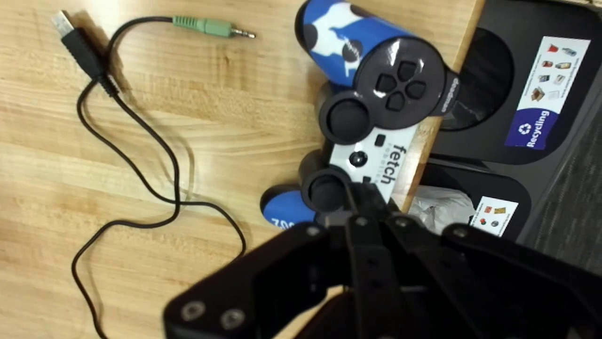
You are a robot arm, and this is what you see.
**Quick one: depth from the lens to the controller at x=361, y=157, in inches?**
~8 inches

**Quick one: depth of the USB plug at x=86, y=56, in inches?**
~9 inches

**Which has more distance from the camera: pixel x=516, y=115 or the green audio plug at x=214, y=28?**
pixel x=516, y=115

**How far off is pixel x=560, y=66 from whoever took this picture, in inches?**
~25 inches

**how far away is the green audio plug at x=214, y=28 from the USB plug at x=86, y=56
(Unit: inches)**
~3 inches

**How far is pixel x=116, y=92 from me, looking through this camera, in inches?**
~9 inches

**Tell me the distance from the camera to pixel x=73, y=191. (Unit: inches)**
~11 inches

